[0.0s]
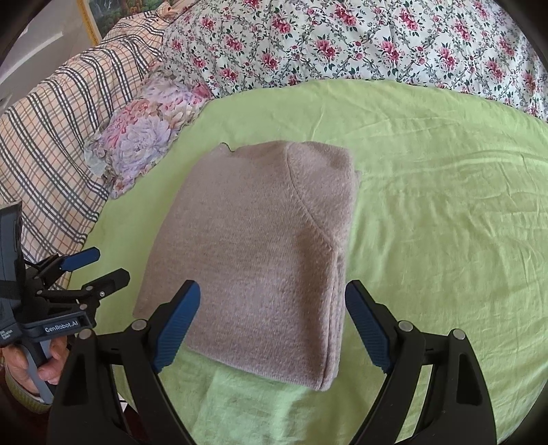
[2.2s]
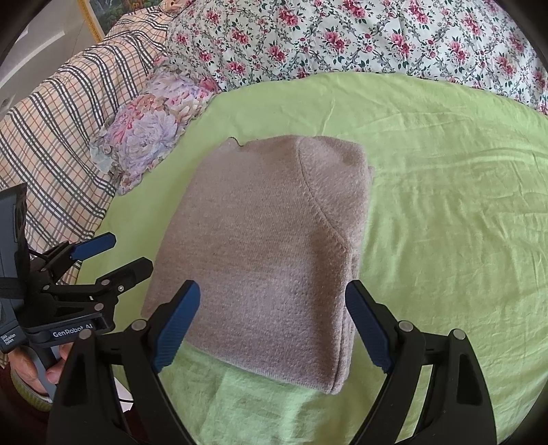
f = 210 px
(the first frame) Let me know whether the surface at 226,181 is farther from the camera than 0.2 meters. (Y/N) Y
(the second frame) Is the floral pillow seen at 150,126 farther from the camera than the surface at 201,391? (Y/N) Y
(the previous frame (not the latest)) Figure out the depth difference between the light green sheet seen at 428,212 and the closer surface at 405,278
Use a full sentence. Seen from the camera, the light green sheet seen at 428,212 lies further off than the surface at 405,278 by about 0.034 meters.
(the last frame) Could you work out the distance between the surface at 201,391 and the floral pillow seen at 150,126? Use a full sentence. From the surface at 201,391 to the floral pillow seen at 150,126 it is 0.647 meters.
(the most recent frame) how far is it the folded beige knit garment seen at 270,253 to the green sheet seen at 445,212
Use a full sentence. The folded beige knit garment seen at 270,253 and the green sheet seen at 445,212 are 0.213 meters apart.
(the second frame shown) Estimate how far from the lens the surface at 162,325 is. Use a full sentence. Relative to the camera, the surface at 162,325 sits at a depth of 0.072 meters.
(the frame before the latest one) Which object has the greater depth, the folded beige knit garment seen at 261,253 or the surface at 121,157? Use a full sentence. From the camera's viewpoint, the farther of the folded beige knit garment seen at 261,253 and the surface at 121,157 is the surface at 121,157.
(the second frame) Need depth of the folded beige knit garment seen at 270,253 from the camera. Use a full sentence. The camera sees the folded beige knit garment seen at 270,253 at a depth of 0.183 meters.
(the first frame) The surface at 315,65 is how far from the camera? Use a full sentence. From the lens, the surface at 315,65 is about 0.388 meters away.
